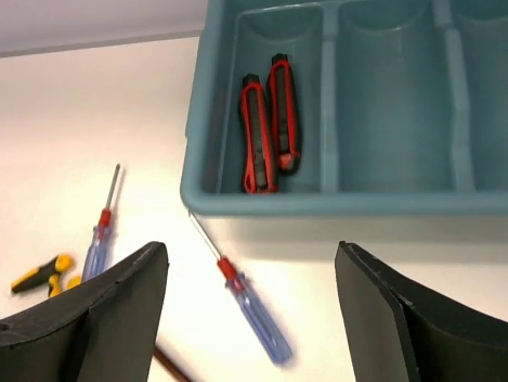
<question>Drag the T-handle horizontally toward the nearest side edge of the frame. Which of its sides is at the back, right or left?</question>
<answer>right</answer>
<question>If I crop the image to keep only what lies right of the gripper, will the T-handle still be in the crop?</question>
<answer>no</answer>
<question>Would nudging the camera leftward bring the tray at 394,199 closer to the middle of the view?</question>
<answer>no</answer>
